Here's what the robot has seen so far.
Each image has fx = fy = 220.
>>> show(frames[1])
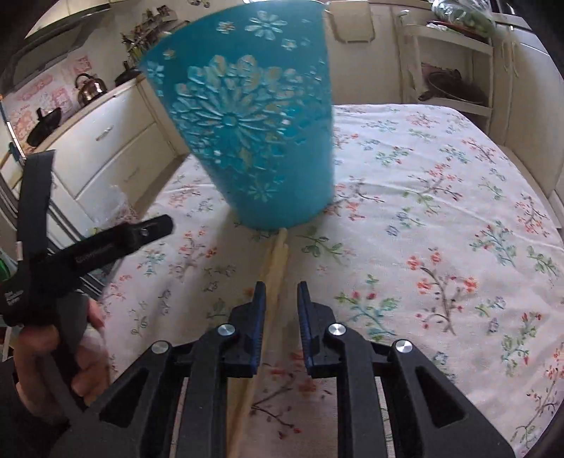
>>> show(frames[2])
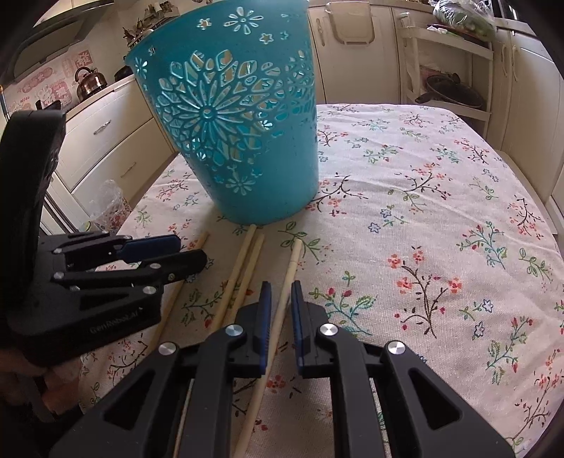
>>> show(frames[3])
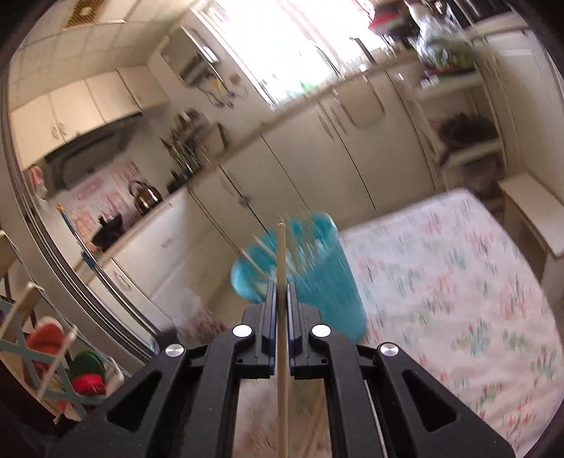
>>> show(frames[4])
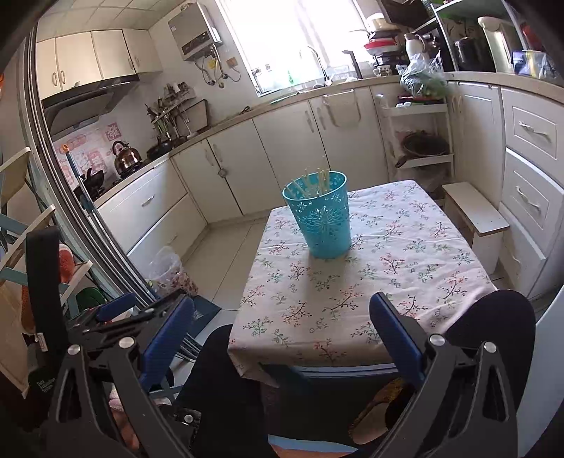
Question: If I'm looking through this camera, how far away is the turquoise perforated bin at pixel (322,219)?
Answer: approximately 16.0 in

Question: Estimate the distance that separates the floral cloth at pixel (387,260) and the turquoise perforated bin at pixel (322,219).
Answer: approximately 6.4 in

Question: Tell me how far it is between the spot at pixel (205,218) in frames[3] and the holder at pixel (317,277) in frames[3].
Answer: approximately 60.0 in

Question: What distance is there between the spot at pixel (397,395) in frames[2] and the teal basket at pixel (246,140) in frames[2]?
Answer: approximately 5.4 in

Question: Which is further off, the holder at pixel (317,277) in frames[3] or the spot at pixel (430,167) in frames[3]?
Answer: the spot at pixel (430,167) in frames[3]

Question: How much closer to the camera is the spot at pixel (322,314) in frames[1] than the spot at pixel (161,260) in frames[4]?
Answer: 38.4 in

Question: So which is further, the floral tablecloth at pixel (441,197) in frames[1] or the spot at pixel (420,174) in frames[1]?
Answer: the spot at pixel (420,174) in frames[1]

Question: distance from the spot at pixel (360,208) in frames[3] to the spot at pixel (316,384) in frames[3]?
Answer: approximately 42.4 in

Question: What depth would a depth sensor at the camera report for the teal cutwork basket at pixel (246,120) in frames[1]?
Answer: approximately 4.0 in

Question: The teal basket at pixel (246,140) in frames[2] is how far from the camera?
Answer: approximately 4.6 in

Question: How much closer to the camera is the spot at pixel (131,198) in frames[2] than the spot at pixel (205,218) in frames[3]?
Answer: 18.9 in

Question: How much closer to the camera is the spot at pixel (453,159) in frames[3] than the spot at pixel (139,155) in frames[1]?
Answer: 20.2 in

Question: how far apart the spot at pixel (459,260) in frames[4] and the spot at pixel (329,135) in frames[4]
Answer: approximately 42.6 in

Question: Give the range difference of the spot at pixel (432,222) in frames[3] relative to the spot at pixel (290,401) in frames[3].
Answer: approximately 4.1 in

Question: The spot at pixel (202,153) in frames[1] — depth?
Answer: approximately 5.0 in

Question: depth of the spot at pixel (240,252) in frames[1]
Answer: approximately 6.8 in

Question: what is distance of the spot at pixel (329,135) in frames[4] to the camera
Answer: approximately 46.3 in

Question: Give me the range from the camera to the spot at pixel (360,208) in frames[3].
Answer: approximately 46.0 in

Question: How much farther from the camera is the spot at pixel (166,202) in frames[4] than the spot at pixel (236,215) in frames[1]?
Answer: 47.7 in

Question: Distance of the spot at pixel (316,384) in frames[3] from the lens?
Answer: approximately 9.0 in

